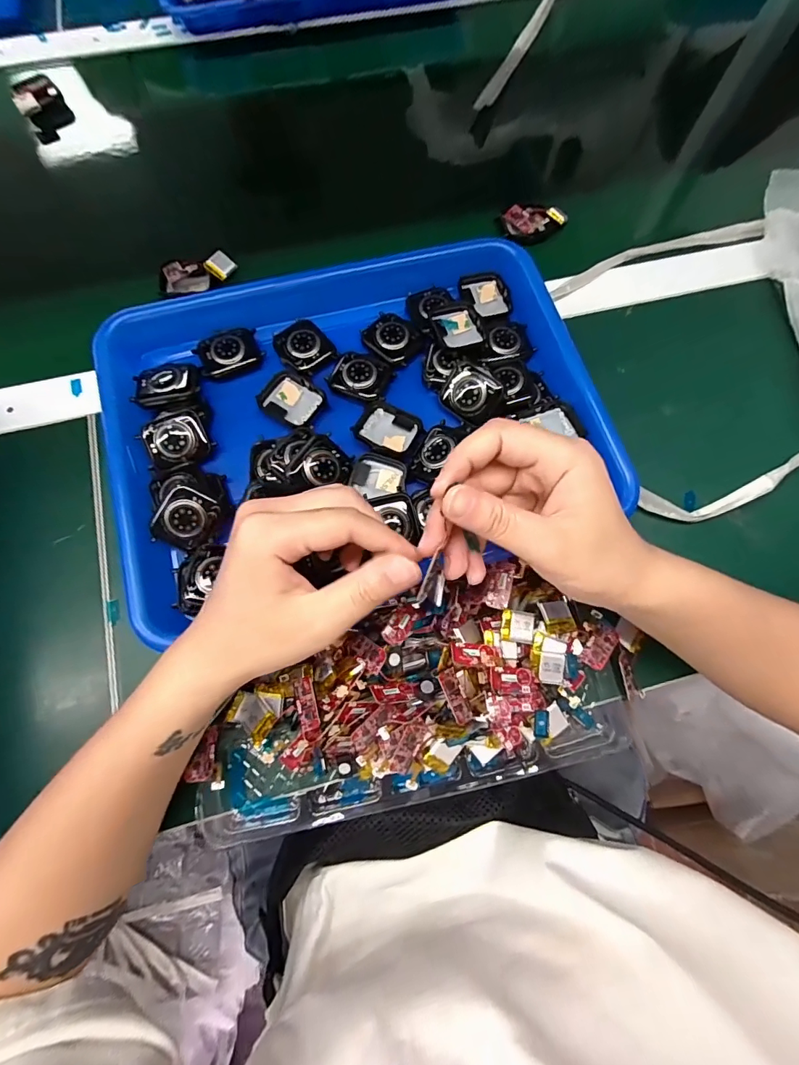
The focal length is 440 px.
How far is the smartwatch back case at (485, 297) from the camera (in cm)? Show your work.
Opposite edges: (461, 297), (510, 297)
True size ≈ 3.9 cm
Apparent size = 510 - 461 = 49 px
Depth = focal length * true size / apparent size = 440 * 3.9 / 49 = 35.0 cm
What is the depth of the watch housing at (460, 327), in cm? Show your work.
Opposite edges: (450, 306), (464, 349)
True size ≈ 3.4 cm
Apparent size = sqrt((464 - 450)^2 + (349 - 306)^2) = 45 px
Depth = focal length * true size / apparent size = 440 * 3.4 / 45 = 33.2 cm
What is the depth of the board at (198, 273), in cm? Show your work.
Opposite edges: (160, 284), (237, 265)
True size ≈ 6.7 cm
Apparent size = sqrt((237 - 160)^2 + (284 - 265)^2) = 79 px
Depth = focal length * true size / apparent size = 440 * 6.7 / 79 = 37.3 cm
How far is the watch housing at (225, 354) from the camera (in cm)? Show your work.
Opposite edges: (201, 370), (261, 350)
True size ≈ 4.7 cm
Apparent size = sqrt((261 - 201)^2 + (370 - 350)^2) = 63 px
Depth = focal length * true size / apparent size = 440 * 4.7 / 63 = 32.8 cm
